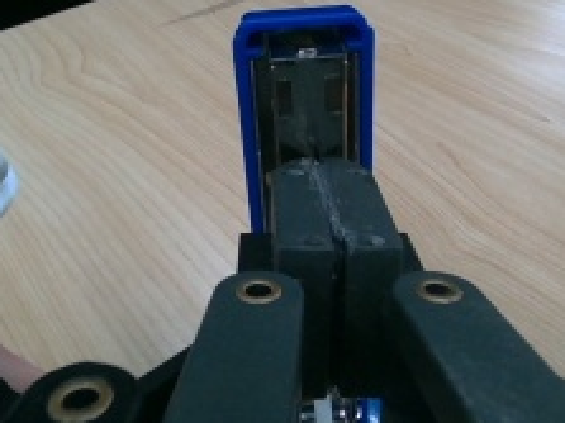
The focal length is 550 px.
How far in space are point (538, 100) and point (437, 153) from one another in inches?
3.01

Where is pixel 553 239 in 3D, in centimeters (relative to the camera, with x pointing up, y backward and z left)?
(-1.1, -23.0, -11.2)

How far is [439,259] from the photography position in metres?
0.224

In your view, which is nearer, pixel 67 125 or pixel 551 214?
pixel 551 214

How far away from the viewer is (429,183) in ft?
0.837

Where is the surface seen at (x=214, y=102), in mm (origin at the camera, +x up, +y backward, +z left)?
(61, -305, 38)

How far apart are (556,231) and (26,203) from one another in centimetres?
23.4

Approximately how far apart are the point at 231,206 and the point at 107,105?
0.113 meters

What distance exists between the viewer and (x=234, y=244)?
23.2 cm

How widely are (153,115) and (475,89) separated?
180 mm

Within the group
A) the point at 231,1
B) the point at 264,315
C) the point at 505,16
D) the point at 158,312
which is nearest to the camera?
the point at 264,315

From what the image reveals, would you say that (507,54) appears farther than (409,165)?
Yes

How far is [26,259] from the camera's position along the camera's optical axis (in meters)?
0.229

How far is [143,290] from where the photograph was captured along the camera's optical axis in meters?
0.218

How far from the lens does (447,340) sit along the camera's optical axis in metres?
0.062

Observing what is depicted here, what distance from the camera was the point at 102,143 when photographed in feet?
0.928

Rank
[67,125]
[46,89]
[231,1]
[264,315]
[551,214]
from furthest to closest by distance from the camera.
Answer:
[231,1]
[46,89]
[67,125]
[551,214]
[264,315]

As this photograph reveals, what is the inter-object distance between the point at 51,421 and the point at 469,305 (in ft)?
0.158

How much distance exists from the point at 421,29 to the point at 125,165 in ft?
0.703

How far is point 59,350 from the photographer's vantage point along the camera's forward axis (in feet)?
0.655

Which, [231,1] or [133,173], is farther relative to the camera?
[231,1]

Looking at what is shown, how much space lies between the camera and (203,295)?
0.705ft

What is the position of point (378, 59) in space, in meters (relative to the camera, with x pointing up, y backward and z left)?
(0.093, -0.332, -0.059)
